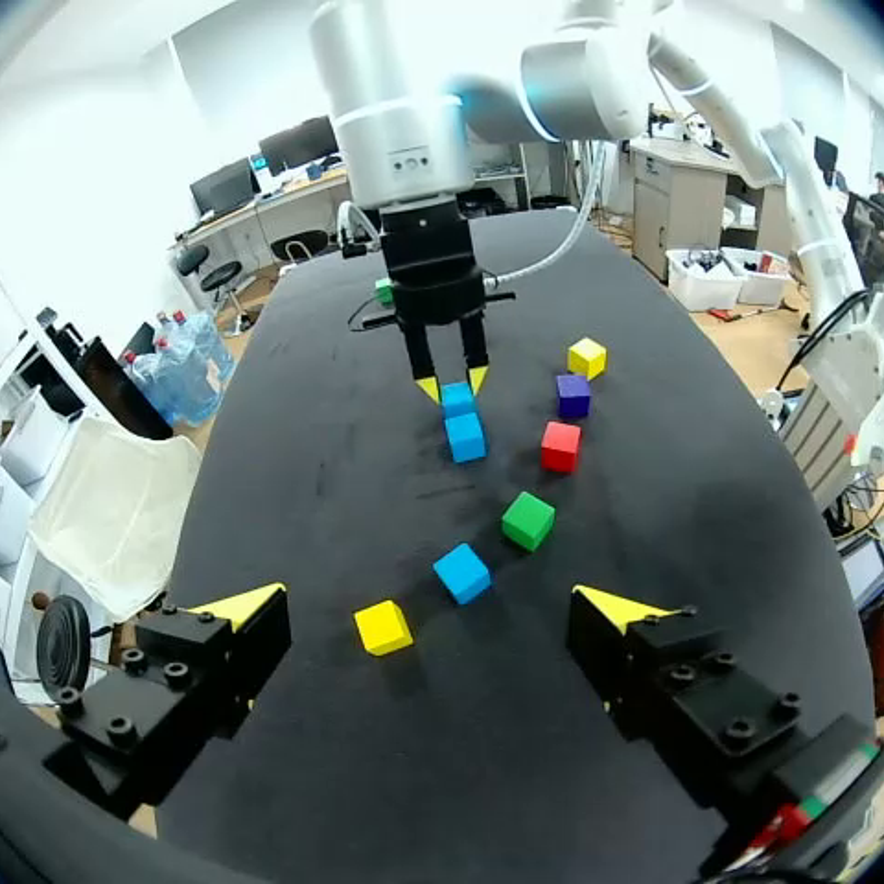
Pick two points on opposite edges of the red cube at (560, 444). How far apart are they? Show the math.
Actual size ≈ 4.0 cm
Opposite edges: (556, 469), (564, 424)
Apparent size = sqrt((564 - 556)^2 + (469 - 424)^2) = 46 px
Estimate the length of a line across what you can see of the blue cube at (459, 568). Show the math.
Actual size ≈ 3.7 cm
Opposite edges: (448, 552), (477, 593)
Apparent size = sqrt((477 - 448)^2 + (593 - 552)^2) = 50 px
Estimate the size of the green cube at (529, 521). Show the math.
Actual size ≈ 3.4 cm
Opposite edges: (509, 508), (546, 533)
Apparent size = sqrt((546 - 509)^2 + (533 - 508)^2) = 45 px
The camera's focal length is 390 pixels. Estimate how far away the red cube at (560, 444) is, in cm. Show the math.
Distance from the camera = focal length * actual size / apparent size = 390 * 4.0 / 46 = 33.9 cm
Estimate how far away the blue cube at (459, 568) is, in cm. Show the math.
Distance from the camera = focal length * actual size / apparent size = 390 * 3.7 / 50 = 28.9 cm
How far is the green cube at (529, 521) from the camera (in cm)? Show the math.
Distance from the camera = focal length * actual size / apparent size = 390 * 3.4 / 45 = 29.5 cm
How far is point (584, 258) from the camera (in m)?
0.563
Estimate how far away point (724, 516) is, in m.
0.264
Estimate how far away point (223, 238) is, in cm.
272.1
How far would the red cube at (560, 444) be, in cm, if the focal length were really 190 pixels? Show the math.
Distance from the camera = focal length * actual size / apparent size = 190 * 4.0 / 46 = 16.5 cm
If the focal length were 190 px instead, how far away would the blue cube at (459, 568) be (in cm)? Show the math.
Distance from the camera = focal length * actual size / apparent size = 190 * 3.7 / 50 = 14.1 cm
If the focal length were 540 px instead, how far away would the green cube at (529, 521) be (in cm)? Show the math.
Distance from the camera = focal length * actual size / apparent size = 540 * 3.4 / 45 = 40.8 cm
